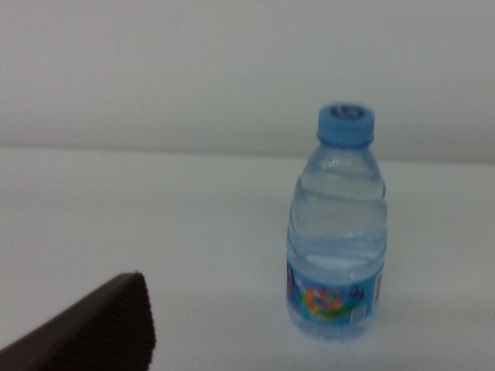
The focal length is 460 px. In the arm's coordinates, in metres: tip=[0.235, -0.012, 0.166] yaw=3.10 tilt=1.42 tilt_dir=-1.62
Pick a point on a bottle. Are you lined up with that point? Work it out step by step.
Bottle: pixel (320, 303)
Where the gripper would land if lowered vertically: below the image
Gap right in the image ≈ 0.005 m
Gap up in the image ≈ 0.152 m
Image right, in the arm's axes = (cos(yaw), sin(yaw)) = (cos(3.10), sin(3.10)) = (-0.999, 0.042)
Image up, in the arm's axes = (-sin(yaw), cos(yaw)) = (-0.042, -0.999)
Move = gap right × image right + gap up × image up = 0.005 × (-0.999, 0.042) + 0.152 × (-0.042, -0.999) = (-0.011, -0.152) m
Target = tip + move = (0.235, -0.012) + (-0.011, -0.152) = (0.224, -0.164) m
Length of the move = √((-0.011)² + (-0.152)²) = 0.152 m
Lined up (within 0.02 m)? 0.152 ≥ 0.02, so no
